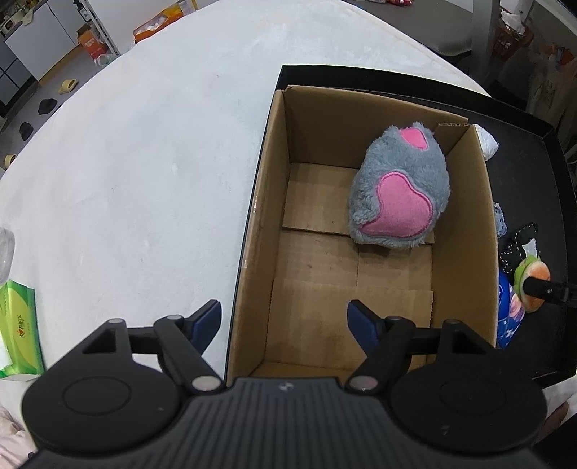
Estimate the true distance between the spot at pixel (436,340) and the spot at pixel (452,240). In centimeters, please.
Approx. 13.4 centimetres
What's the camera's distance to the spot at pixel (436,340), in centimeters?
Approx. 8.3 centimetres
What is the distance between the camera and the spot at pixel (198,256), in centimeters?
Approx. 25.1 centimetres
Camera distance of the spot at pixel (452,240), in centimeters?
Approx. 18.5 centimetres
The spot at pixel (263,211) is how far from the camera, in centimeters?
Approx. 15.6 centimetres
